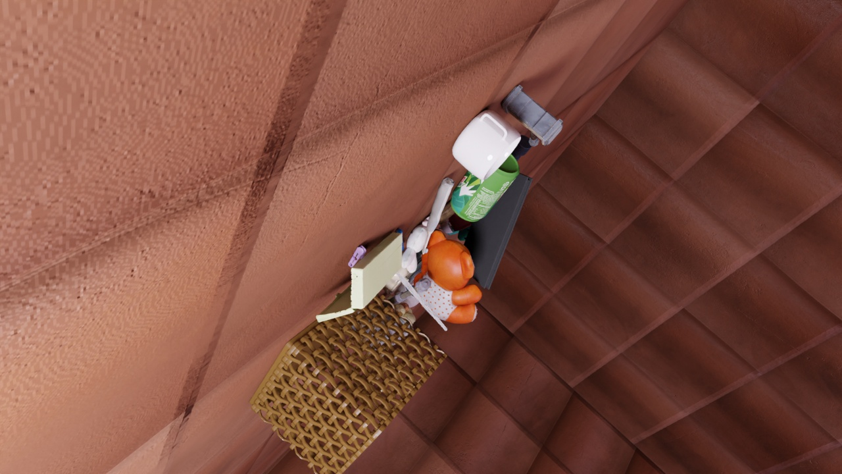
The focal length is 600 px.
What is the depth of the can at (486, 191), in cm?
119.3
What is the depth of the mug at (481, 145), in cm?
91.6
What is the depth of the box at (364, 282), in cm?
97.4
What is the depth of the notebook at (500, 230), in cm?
123.5
